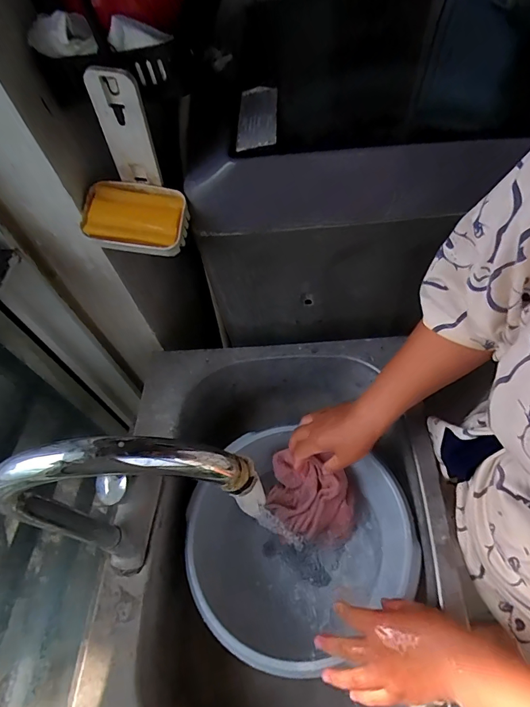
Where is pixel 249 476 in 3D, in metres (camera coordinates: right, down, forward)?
(-0.012, 0.090, 0.296)

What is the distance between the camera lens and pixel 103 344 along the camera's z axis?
0.72 m

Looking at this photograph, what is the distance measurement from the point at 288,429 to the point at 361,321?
0.698 ft

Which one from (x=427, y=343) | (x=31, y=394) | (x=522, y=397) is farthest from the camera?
(x=31, y=394)

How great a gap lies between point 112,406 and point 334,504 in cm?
48.2

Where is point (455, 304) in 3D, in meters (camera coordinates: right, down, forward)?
(0.188, -0.049, 0.398)

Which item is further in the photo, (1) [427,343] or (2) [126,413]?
(2) [126,413]

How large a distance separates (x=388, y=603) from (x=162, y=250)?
1.553 ft

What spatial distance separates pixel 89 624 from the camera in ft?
1.55

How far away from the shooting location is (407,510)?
20.17 inches

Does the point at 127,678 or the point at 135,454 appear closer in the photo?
the point at 135,454

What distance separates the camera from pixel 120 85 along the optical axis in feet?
1.27

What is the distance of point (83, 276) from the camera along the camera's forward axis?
23.03 inches

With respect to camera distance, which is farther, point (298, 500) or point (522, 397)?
point (298, 500)

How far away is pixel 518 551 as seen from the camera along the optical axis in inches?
13.44

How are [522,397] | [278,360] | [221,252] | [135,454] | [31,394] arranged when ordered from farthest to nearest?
[31,394] > [278,360] > [221,252] > [522,397] > [135,454]

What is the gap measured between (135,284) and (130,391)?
285 millimetres

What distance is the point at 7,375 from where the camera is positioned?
72.0 cm

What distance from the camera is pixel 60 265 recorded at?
1.865ft

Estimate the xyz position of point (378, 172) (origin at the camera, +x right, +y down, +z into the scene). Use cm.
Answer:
(12.9, -20.6, 45.8)

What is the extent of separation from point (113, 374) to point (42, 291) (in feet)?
0.73

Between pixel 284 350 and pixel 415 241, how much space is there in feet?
0.81

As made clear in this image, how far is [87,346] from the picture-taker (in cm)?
70.2
